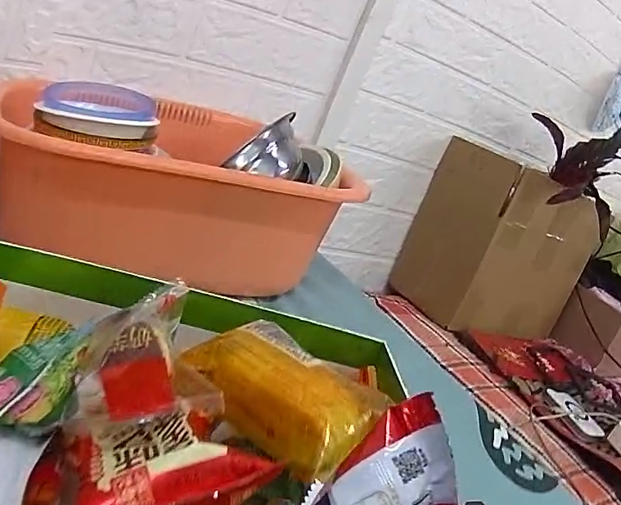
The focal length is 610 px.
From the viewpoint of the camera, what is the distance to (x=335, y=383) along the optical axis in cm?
24.6

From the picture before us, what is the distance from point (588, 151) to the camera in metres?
0.790

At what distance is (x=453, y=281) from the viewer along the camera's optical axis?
809 mm

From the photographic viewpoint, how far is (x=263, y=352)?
0.258 m

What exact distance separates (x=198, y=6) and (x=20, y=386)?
1.672 feet

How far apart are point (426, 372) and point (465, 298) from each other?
315 mm

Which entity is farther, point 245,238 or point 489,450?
point 245,238

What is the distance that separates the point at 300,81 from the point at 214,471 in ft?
1.876

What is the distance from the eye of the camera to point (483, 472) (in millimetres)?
387

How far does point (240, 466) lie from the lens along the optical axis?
8.39 inches

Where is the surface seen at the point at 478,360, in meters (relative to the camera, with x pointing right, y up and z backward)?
(0.213, -0.134, -0.745)

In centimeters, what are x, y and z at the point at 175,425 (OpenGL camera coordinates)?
(-5.2, -6.4, -22.2)

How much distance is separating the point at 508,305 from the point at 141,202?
1.941 feet

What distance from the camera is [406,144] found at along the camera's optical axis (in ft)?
2.691

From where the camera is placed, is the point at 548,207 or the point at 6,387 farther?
the point at 548,207

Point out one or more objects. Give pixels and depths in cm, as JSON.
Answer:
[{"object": "orange tub", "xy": [166, 200], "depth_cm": 41.5}, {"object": "yellow packet", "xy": [297, 396], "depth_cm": 23.5}]

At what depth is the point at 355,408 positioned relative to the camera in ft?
0.777

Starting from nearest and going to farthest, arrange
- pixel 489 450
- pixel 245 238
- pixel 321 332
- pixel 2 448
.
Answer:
pixel 2 448, pixel 321 332, pixel 489 450, pixel 245 238
